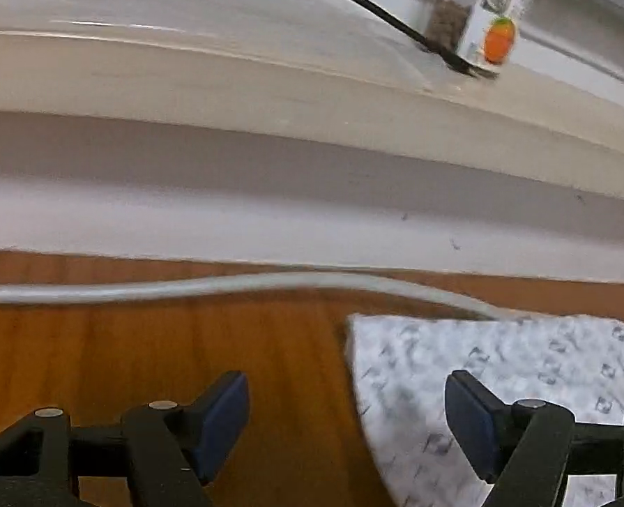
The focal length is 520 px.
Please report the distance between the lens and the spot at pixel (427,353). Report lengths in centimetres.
22.1 cm
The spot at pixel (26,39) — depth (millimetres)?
132 mm
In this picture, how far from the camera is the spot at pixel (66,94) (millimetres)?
146 mm
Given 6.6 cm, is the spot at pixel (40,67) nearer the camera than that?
Nope
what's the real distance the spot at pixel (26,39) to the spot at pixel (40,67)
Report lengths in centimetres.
1.0 cm
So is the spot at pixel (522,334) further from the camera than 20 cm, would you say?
Yep
